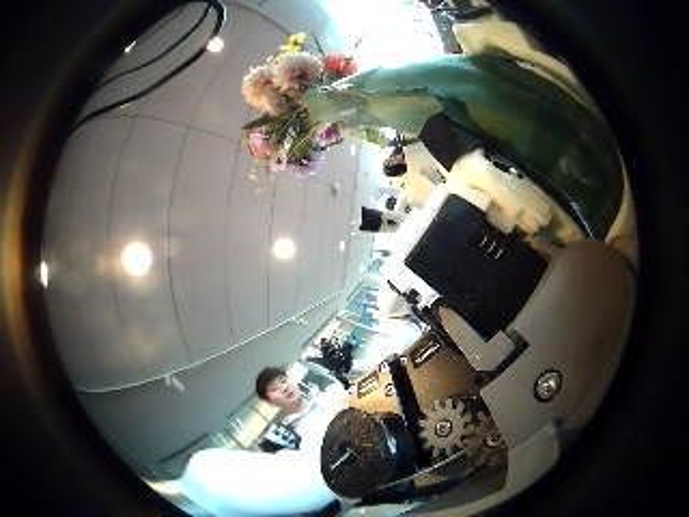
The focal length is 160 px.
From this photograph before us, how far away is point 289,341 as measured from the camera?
7.998 feet

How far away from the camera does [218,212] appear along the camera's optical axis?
4.101 ft

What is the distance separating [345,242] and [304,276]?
58.01 inches

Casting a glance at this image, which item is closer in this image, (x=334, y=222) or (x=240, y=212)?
(x=240, y=212)

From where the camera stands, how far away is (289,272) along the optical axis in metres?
2.253

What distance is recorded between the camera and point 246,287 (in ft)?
5.390

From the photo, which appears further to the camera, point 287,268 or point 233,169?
point 287,268

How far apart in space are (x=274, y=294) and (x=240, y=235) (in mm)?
909

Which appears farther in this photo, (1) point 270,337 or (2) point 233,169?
(1) point 270,337

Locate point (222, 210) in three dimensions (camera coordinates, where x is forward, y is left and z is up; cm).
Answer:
(128.3, 107.8, 41.4)

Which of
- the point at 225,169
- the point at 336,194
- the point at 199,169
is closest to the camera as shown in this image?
the point at 199,169

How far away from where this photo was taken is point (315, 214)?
2584mm

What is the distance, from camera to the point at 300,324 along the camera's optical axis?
2636 millimetres

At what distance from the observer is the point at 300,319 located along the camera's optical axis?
2.602m

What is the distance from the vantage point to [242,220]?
1.493 m

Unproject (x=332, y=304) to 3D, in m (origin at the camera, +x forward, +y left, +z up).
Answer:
(3.606, 0.146, -1.139)

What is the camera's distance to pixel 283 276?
2.151 m

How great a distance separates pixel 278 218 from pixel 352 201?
7.148 ft

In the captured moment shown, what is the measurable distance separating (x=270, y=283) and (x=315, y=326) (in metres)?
1.612

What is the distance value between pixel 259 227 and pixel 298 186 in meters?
0.838

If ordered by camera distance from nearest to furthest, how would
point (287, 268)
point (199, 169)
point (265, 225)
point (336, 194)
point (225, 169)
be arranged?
point (199, 169) → point (225, 169) → point (265, 225) → point (287, 268) → point (336, 194)

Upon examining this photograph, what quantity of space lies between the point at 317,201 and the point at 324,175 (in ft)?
1.605

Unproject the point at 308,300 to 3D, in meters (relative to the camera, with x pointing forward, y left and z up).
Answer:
(2.774, 0.528, -0.804)
